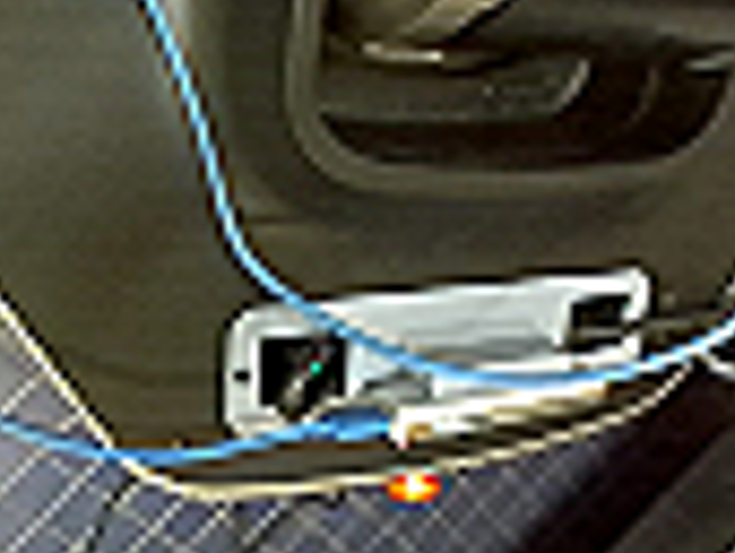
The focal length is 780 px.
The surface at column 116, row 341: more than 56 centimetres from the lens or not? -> Nope
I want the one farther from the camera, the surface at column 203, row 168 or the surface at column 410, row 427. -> The surface at column 410, row 427
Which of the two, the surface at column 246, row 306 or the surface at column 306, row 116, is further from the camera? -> The surface at column 246, row 306
